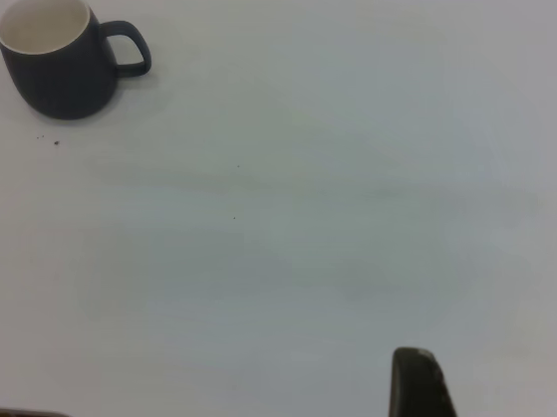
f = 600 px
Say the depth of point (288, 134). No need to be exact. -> The camera is 56 cm from point (288, 134).
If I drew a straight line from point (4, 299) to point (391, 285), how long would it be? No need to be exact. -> Around 31 cm, point to point.
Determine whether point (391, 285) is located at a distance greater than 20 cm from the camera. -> yes
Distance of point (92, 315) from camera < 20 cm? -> no
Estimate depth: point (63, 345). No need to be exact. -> Approximately 47 cm.
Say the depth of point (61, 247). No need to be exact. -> Approximately 51 cm.
